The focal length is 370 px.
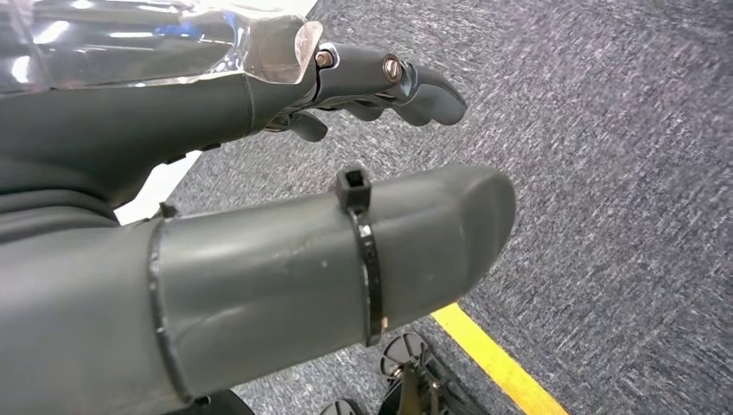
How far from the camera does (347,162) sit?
806 millimetres

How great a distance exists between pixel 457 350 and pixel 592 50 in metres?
0.547

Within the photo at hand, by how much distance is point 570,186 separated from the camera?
22.79 inches

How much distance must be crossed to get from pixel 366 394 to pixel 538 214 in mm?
419

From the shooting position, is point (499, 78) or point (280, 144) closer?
point (499, 78)

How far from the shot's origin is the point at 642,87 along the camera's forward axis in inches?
22.35

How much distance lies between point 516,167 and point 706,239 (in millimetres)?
266

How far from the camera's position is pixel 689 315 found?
1.528 feet

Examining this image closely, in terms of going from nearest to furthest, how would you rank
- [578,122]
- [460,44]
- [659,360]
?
1. [659,360]
2. [578,122]
3. [460,44]

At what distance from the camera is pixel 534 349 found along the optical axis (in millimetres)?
540

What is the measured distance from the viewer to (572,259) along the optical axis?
54.9cm

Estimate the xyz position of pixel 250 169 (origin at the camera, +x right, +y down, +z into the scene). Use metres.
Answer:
(-0.298, -0.104, 0.940)

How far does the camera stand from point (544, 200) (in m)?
0.593

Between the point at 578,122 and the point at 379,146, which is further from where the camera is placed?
the point at 379,146

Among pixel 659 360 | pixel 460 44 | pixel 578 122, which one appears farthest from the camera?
pixel 460 44

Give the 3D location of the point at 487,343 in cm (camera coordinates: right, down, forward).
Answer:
(18.4, 20.6, 57.5)

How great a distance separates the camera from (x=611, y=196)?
54.7 centimetres

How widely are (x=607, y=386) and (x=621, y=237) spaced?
203 mm

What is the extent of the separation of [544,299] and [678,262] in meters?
0.175

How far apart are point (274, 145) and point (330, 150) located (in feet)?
0.572

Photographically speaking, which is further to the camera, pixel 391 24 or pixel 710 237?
pixel 391 24

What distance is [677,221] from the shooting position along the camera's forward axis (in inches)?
19.70

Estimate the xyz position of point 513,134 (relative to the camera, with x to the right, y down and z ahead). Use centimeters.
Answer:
(25.4, -13.4, 64.9)
